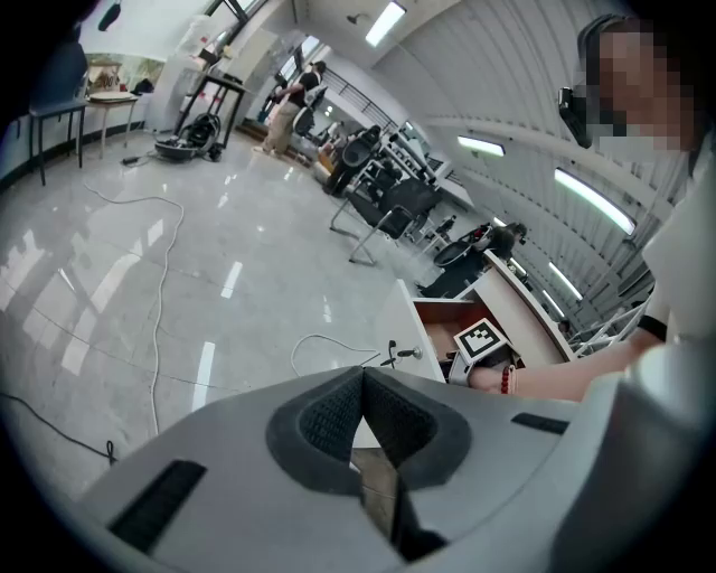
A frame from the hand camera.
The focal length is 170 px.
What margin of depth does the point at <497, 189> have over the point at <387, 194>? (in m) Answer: 1.71 meters.
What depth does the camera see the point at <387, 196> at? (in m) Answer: 1.63 meters.
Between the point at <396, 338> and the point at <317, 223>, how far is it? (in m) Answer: 1.60 meters.
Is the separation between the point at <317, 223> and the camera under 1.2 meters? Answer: Nope.
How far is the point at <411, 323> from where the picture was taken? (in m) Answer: 0.29 meters.
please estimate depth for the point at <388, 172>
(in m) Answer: 3.68 meters.
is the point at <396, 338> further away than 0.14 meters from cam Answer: Yep.
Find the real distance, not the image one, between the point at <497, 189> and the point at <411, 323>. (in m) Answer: 5.25 meters.
